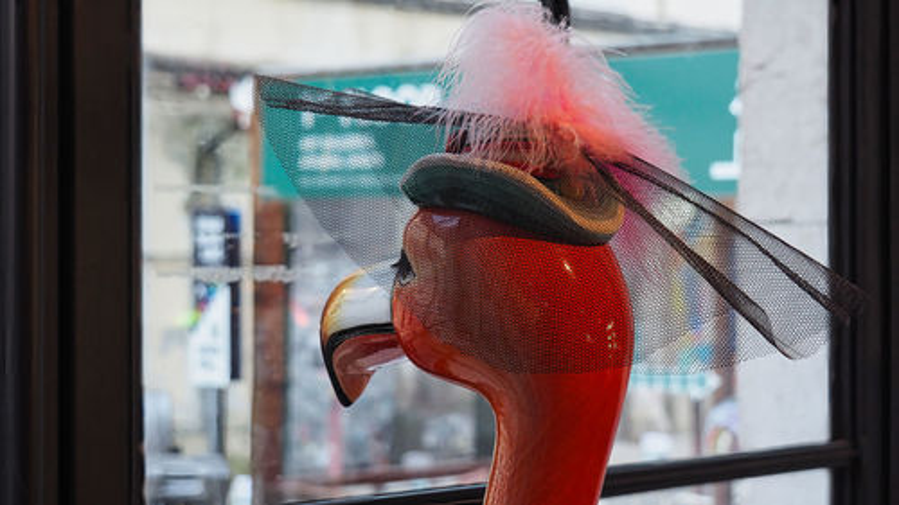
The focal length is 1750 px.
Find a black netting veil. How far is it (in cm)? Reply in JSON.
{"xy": [657, 239], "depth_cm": 144.0}
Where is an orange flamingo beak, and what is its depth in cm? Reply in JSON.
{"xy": [356, 335], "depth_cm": 149.1}
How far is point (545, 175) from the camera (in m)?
1.405
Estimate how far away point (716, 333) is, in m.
1.464
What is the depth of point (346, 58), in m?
2.087
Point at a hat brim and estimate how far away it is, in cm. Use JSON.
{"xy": [513, 198], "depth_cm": 136.5}
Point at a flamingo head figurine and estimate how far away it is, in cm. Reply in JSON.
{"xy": [506, 317], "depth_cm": 137.0}
